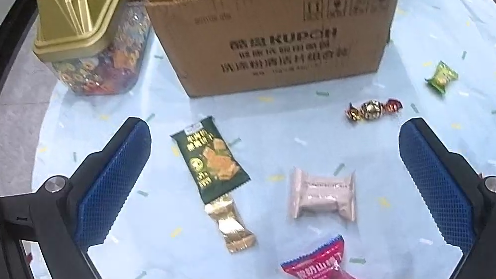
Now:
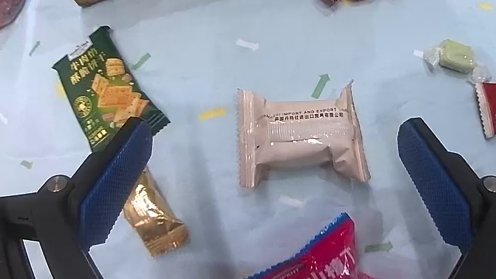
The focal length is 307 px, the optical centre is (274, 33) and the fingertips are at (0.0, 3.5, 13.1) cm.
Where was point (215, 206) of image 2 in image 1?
[272, 227]
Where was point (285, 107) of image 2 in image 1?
[318, 179]
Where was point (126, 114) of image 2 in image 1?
[226, 173]
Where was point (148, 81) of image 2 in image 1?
[238, 154]
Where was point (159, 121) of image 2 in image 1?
[245, 178]
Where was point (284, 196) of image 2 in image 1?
[310, 225]
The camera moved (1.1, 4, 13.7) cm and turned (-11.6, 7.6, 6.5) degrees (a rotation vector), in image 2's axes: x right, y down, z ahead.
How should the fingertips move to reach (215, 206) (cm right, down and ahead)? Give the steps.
Same point in image 1: (272, 227)
Lens distortion: too large to triangulate
Depth ≈ 13.7 cm
Right of the camera ≈ -3.0 cm
Down from the camera ≈ 8.8 cm
From the fingertips = (right, down, depth) − fingertips = (-3.0, 8.8, 13.7) − (0.0, 3.5, 13.1) = (-3.0, 5.3, 0.6) cm
Would closing now pinch that exact spot? no
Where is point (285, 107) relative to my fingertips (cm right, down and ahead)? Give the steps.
Same point in image 1: (318, 179)
Lens distortion: too large to triangulate
Depth ≈ 14.4 cm
Right of the camera = (x − centre x) × depth / focal length = (285 − 274) × 14.4 / 307 = 0.5 cm
Down from the camera = (y − centre y) × depth / focal length = (107 − 33) × 14.4 / 307 = 3.5 cm
From the fingertips = (right, down, depth) − fingertips = (0.5, 3.5, 14.4) − (0.0, 3.5, 13.1) = (0.5, 0.0, 1.3) cm
Would closing now pinch that exact spot? maybe
